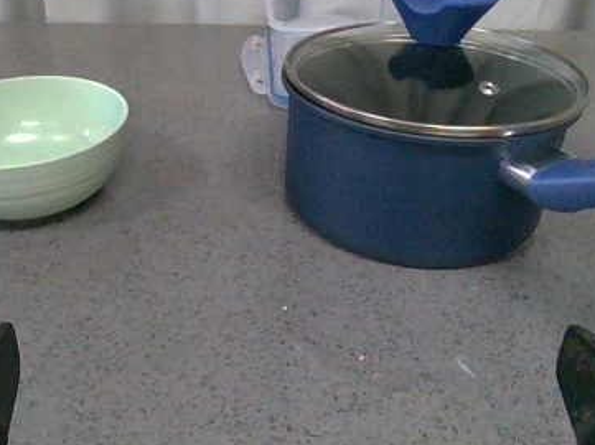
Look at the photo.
What's the range from the camera to the green bowl seen at (18,144) (mm)? Number only.
=> 445
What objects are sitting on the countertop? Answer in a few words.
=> A green bowl, a blue lidded pot and a clear plastic container
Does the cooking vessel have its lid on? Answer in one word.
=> Yes
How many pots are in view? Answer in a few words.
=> One pot
